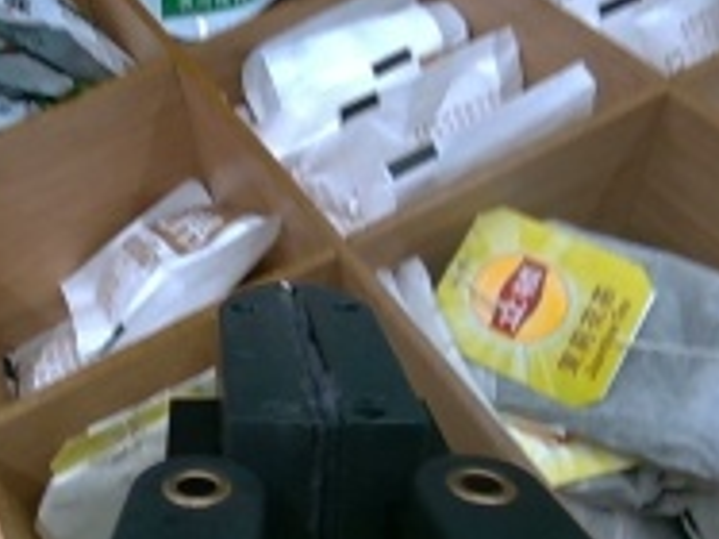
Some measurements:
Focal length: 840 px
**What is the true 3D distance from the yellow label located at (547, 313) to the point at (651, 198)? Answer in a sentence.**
Between the yellow label located at (547, 313) and the point at (651, 198), the distance is 0.043 m.

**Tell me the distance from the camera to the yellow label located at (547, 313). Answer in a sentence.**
The yellow label located at (547, 313) has a depth from the camera of 0.149 m.

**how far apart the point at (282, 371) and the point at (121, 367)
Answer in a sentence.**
The Euclidean distance from the point at (282, 371) to the point at (121, 367) measures 0.052 m.

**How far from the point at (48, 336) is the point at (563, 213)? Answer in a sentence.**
The point at (563, 213) and the point at (48, 336) are 0.127 m apart.

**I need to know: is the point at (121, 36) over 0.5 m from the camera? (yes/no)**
No

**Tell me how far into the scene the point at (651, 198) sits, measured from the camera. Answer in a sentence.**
The distance between the lens and the point at (651, 198) is 0.177 m.

